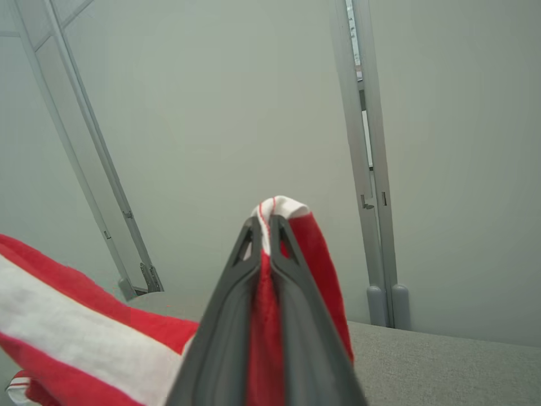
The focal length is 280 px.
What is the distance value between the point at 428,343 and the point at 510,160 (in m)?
0.380

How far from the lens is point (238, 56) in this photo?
669 mm

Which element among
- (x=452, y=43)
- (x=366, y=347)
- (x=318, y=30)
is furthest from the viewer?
(x=318, y=30)

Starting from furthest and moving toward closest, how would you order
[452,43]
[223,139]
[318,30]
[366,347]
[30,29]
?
[30,29] > [223,139] > [318,30] > [452,43] > [366,347]

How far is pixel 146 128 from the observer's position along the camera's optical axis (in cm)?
90.2

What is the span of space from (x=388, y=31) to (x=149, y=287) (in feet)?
4.050

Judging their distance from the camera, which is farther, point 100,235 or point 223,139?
point 100,235

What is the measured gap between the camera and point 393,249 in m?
0.688

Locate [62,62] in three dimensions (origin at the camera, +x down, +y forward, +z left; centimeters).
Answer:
(-47.9, 89.3, 70.6)

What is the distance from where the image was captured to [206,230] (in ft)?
3.126

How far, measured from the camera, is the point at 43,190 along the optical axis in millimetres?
905

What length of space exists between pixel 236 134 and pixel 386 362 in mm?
606

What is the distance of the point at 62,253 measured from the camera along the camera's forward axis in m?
0.943

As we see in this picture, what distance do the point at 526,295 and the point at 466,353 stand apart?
1.245 feet

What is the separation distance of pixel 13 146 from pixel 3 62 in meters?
0.254

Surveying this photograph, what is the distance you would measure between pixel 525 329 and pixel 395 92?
58.6cm

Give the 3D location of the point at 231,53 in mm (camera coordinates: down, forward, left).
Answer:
(-366, 675, 95)

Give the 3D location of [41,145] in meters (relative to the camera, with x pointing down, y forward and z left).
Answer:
(-0.200, 0.911, 0.789)

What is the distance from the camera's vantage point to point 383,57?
21.67 inches

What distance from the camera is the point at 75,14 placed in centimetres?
84.7

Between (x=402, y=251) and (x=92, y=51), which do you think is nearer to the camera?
(x=402, y=251)

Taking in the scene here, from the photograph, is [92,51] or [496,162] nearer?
[496,162]

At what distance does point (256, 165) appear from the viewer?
2.508 feet
